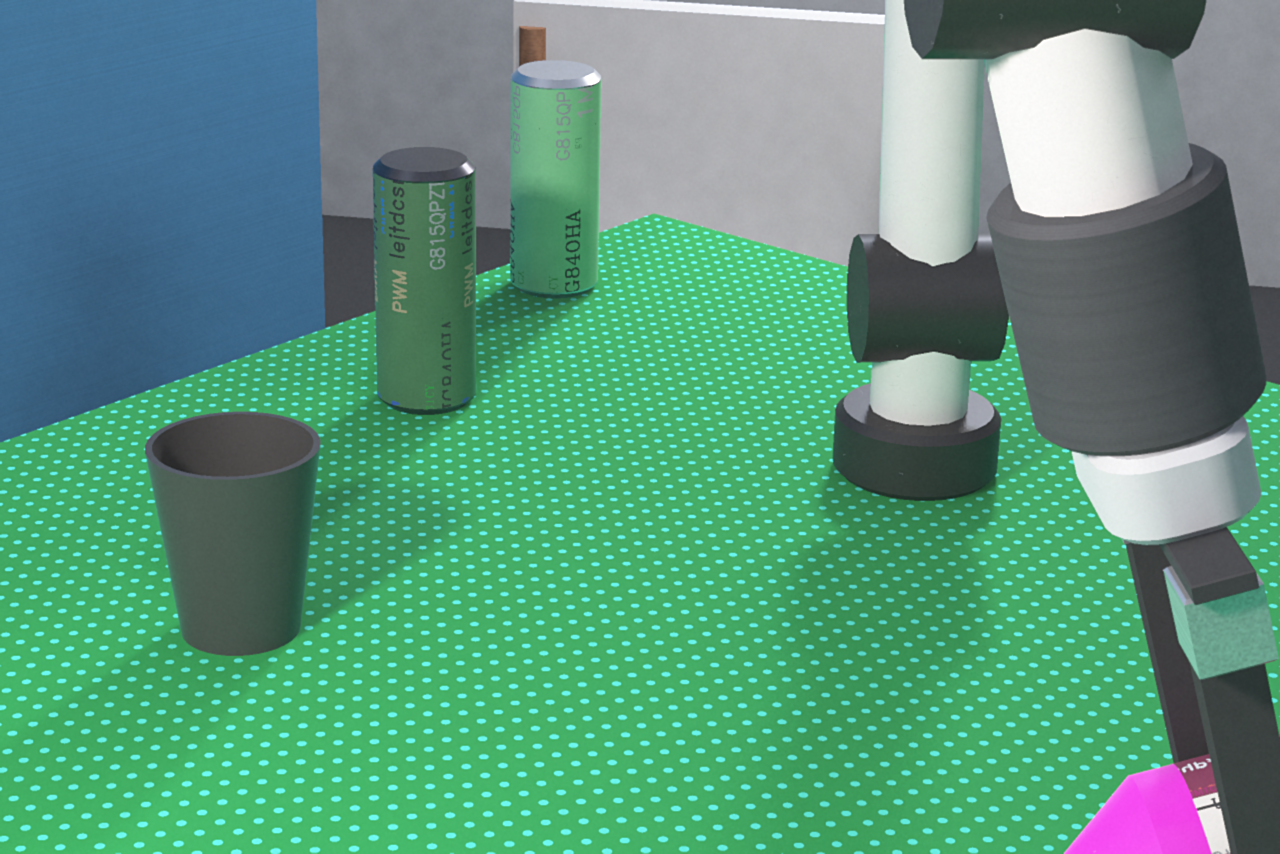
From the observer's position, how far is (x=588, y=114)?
4.837ft

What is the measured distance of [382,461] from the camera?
4.207 feet

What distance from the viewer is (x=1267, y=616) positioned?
2.258 ft

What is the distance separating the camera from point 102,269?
68.88 inches

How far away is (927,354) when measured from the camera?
1.237 metres

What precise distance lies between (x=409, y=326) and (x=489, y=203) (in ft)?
10.724

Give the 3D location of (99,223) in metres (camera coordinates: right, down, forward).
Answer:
(-0.371, -0.140, 1.737)

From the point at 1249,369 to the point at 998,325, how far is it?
52.9 cm

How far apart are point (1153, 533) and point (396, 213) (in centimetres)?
66.7

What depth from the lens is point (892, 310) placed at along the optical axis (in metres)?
1.219

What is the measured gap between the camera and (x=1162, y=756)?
1.024 meters

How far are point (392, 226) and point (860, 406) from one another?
25.7cm

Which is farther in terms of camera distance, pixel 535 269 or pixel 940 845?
pixel 535 269

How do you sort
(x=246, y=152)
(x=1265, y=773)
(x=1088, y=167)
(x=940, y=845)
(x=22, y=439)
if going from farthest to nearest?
(x=246, y=152), (x=22, y=439), (x=940, y=845), (x=1265, y=773), (x=1088, y=167)

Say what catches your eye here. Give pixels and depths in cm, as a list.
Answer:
- cup [236,525]: 105.4 cm

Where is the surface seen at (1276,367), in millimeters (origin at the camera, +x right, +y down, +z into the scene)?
(1010, -94, 4014)

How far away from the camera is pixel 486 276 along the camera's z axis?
1.547m

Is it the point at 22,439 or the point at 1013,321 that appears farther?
the point at 22,439
